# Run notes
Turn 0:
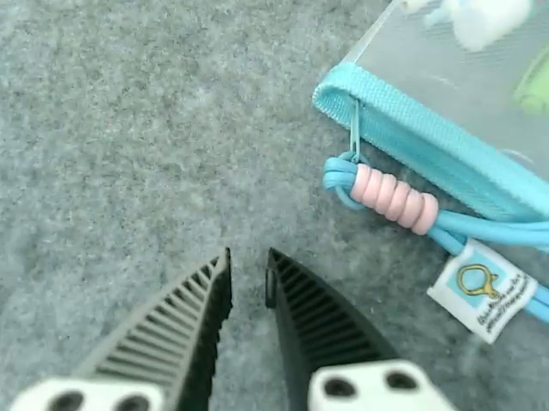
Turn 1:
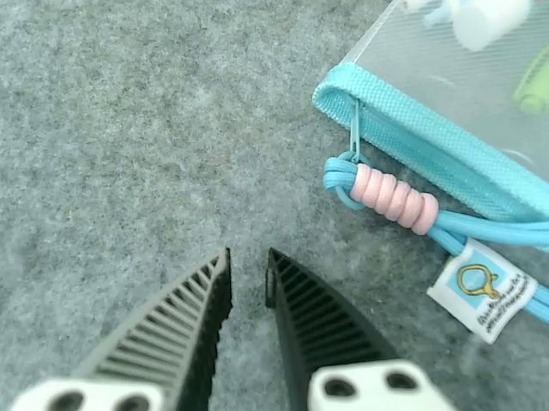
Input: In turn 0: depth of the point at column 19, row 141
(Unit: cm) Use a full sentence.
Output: The point at column 19, row 141 has a depth from the camera of 16.8cm.
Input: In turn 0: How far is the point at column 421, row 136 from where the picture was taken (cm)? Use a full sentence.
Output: Along the camera's viewing axis, the point at column 421, row 136 is 14.1cm out.
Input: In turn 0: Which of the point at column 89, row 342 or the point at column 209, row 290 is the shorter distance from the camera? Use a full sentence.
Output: For the point at column 89, row 342 versus the point at column 209, row 290, closer to the camera is the point at column 209, row 290.
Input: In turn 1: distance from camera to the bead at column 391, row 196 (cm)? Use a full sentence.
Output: The bead at column 391, row 196 appears at a camera distance of 13.9cm.
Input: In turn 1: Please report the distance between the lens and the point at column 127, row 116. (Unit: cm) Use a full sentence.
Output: From where the picture was taken, the point at column 127, row 116 is about 17.1cm away.
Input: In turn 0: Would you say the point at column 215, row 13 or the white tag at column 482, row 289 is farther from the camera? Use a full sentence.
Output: As for the point at column 215, row 13 and the white tag at column 482, row 289, the farther away is the point at column 215, row 13.
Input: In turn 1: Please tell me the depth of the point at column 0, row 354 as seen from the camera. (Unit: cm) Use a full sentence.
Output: The depth at the point at column 0, row 354 is 14.3cm.
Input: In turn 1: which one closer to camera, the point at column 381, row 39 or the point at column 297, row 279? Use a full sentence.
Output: Measured from the camera, the closer of the point at column 381, row 39 and the point at column 297, row 279 is the point at column 297, row 279.
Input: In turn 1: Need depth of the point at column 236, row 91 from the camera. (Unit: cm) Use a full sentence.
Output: The depth of the point at column 236, row 91 is 17.3cm.
